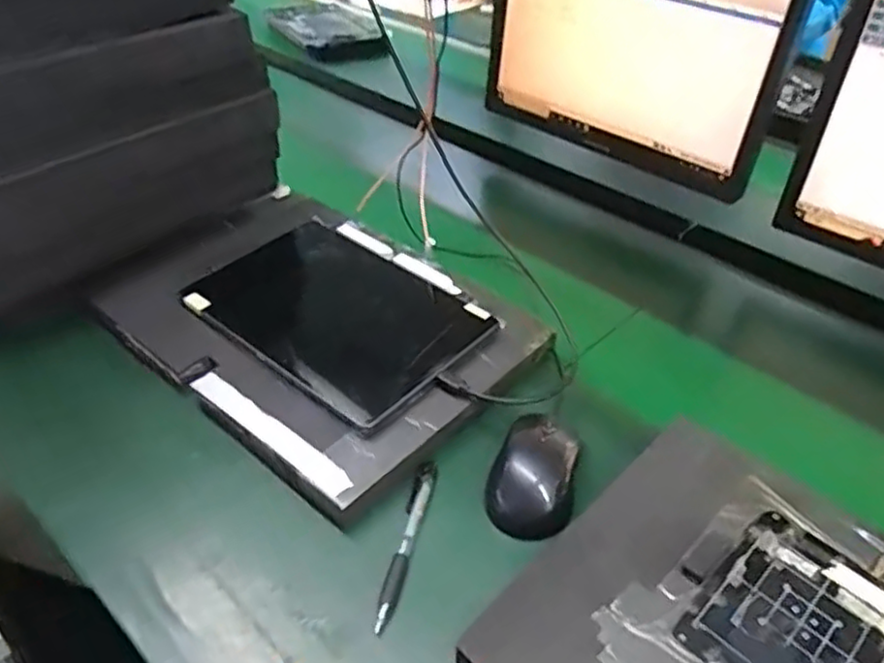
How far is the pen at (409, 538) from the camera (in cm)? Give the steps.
Opposite edges: (431, 462), (378, 636)
Physical size across the view ≈ 12.9 cm
Size in the image = √((431 − 378)² + (636 − 462)²) = 182 px
Focal length ≈ 700 px
Distance = focal length × physical size ÷ size in the image = 700 × 12.9 ÷ 182 = 49.6 cm
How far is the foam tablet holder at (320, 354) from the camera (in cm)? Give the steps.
Opposite edges: (152, 254), (409, 467)
Physical size across the view ≈ 31.0 cm
Size in the image = √((409 − 152)² + (467 − 254)²) = 334 px
Distance = focal length × physical size ÷ size in the image = 700 × 31.0 ÷ 334 = 65.0 cm
